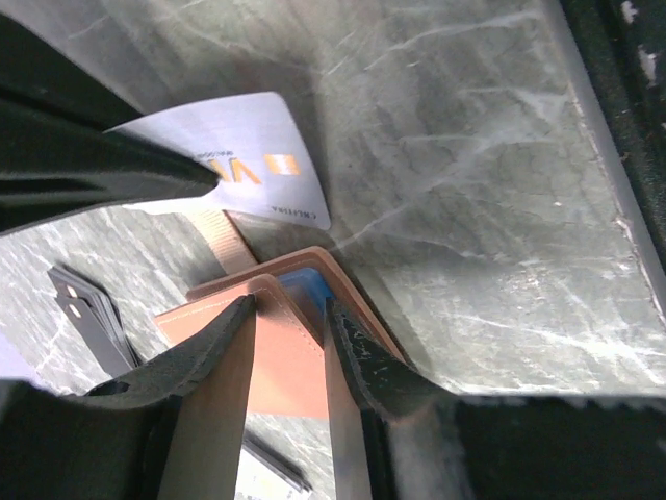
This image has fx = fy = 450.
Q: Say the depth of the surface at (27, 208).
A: I'd say 15.1 centimetres.
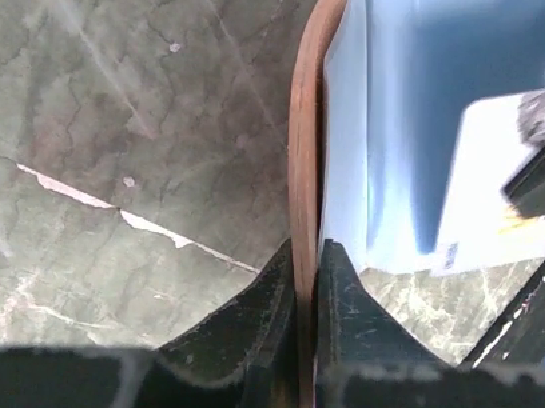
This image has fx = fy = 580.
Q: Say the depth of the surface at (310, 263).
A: I'd say 12.5 centimetres.
